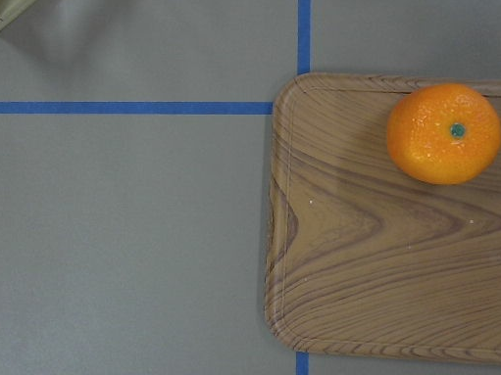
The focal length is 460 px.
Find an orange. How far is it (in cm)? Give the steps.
Position in the image: (444, 132)
Opposite edges: (444, 83), (444, 183)
Size in pixels = 183 - 83 = 100 px
True size ≈ 6.7 cm
Distance from the camera = focal length * true size / size in pixels = 460 * 6.7 / 100 = 30.8 cm
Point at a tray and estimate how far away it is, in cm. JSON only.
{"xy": [390, 264], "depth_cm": 34.3}
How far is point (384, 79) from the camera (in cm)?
35.1
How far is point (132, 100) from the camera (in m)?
0.369
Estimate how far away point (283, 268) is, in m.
0.350
